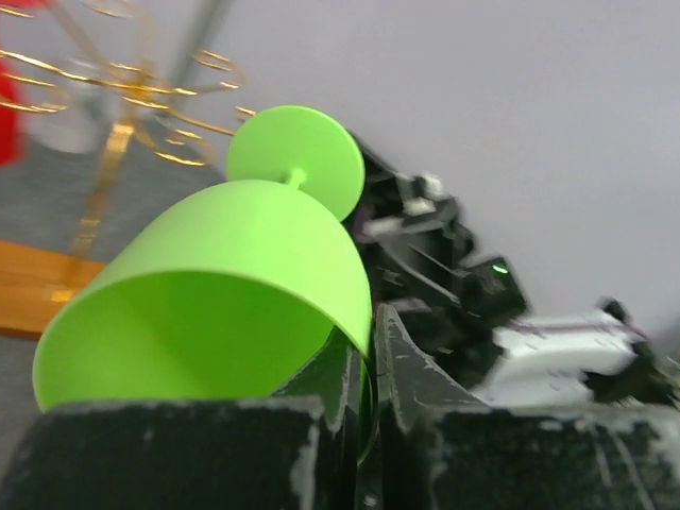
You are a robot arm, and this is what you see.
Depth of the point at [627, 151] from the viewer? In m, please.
0.682 metres from the camera.
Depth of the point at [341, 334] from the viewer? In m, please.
0.111 metres from the camera.
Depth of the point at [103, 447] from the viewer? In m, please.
0.033 metres from the camera.
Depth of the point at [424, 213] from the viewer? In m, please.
0.410 metres from the camera.
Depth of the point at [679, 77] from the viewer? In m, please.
0.622 metres from the camera.
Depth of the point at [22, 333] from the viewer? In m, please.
0.537 metres from the camera.
